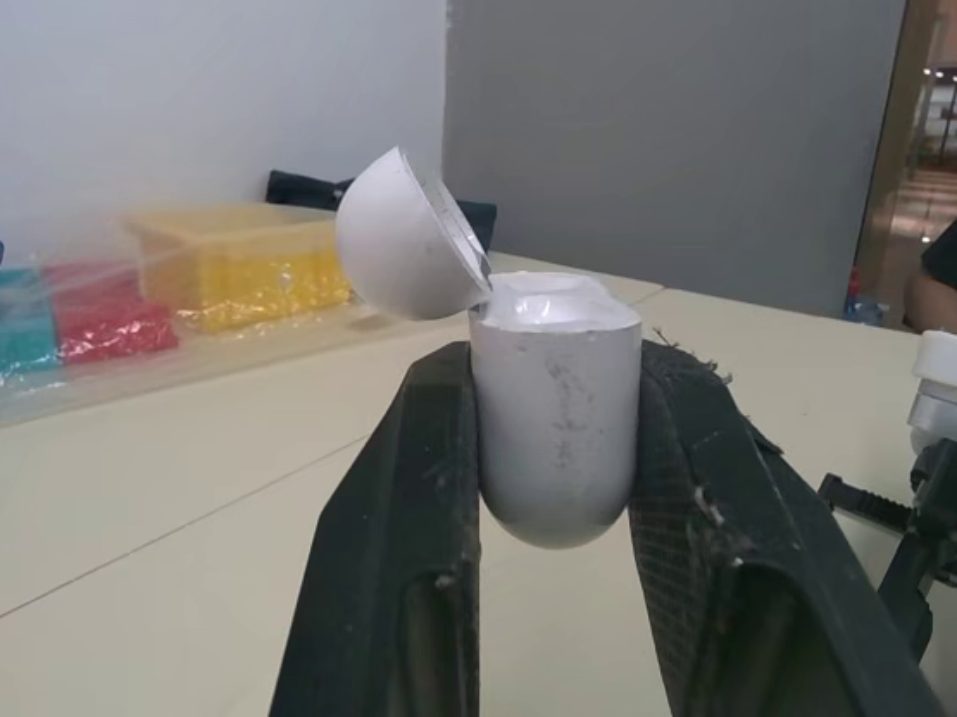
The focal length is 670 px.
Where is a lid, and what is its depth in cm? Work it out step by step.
Pixel: (414, 261)
Edge pixels: (362, 173), (446, 316)
Size in the image = √((446 - 362)² + (316 - 173)²) = 166 px
Physical size ≈ 2.0 cm
Depth = focal length · physical size / size in the image = 670 · 2.0 / 166 = 8.1 cm
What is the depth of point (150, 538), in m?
0.27
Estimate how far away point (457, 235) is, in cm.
8.2
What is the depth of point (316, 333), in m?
0.52
